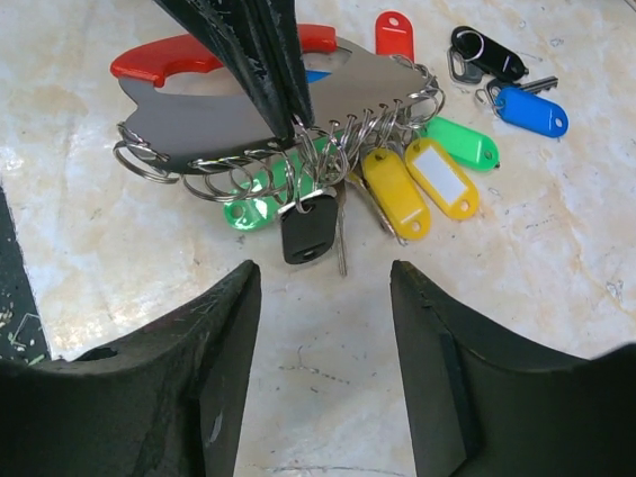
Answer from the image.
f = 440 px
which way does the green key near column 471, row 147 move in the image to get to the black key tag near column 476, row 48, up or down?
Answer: Up
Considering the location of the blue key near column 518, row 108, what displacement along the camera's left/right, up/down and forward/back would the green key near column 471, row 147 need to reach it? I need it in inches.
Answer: Right by 1.2 inches, then up by 1.0 inches, then forward by 0.5 inches
